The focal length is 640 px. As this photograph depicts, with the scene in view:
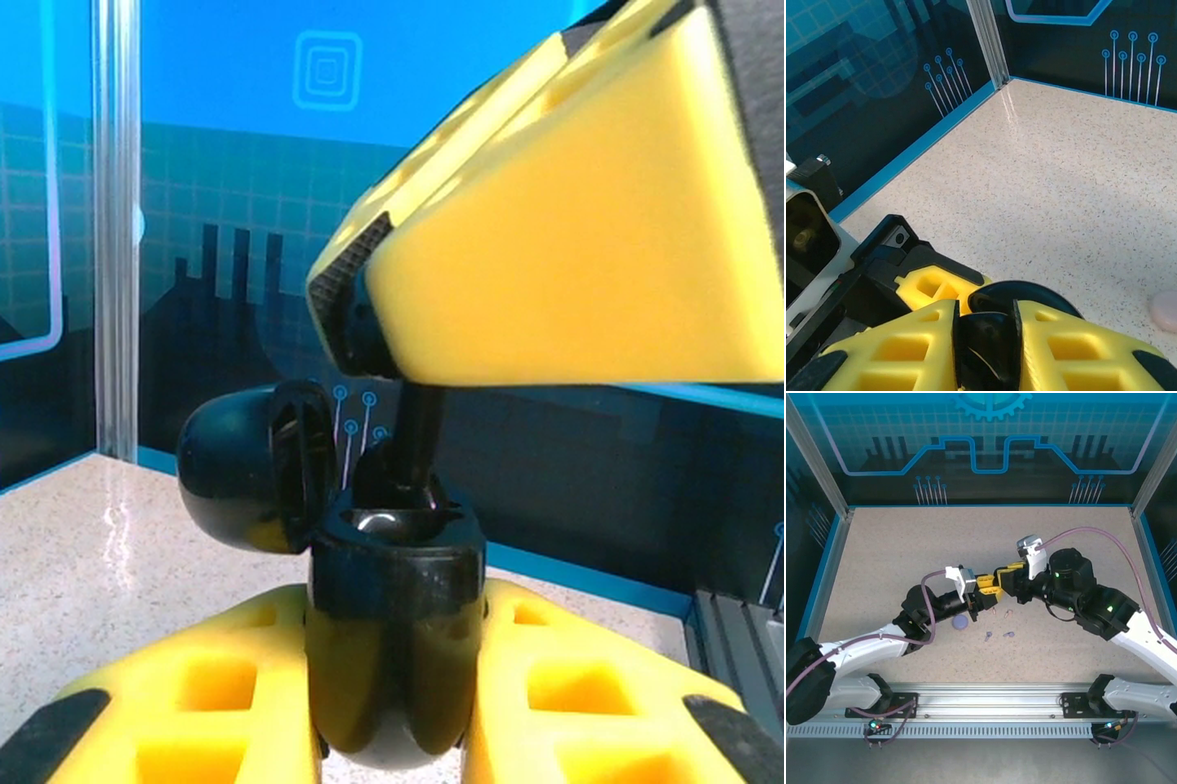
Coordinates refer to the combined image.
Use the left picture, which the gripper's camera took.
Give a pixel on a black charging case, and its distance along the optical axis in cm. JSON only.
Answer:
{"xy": [393, 629], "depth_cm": 6.5}

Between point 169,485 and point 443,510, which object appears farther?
point 169,485

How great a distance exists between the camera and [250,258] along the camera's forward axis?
29.20 inches

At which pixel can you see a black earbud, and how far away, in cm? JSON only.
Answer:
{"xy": [417, 435], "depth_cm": 7.8}

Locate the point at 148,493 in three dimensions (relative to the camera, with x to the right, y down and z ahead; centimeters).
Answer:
(-27.9, 11.7, 72.2)

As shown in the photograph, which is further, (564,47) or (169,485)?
(169,485)

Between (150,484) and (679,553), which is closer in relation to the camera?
(679,553)

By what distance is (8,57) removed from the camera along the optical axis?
2.030 feet

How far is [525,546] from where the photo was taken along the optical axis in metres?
0.717

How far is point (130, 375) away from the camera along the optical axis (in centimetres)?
82.2

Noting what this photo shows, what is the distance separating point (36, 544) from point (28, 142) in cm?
41.4

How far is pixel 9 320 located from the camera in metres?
0.679

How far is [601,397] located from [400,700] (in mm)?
623

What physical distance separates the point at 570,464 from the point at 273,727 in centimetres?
65.4

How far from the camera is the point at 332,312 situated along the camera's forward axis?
0.083m

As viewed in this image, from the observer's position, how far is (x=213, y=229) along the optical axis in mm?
748

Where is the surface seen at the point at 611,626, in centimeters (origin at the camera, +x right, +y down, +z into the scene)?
(20.3, 21.6, 58.6)

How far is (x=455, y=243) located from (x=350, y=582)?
3.6cm

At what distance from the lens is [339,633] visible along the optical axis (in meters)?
0.067
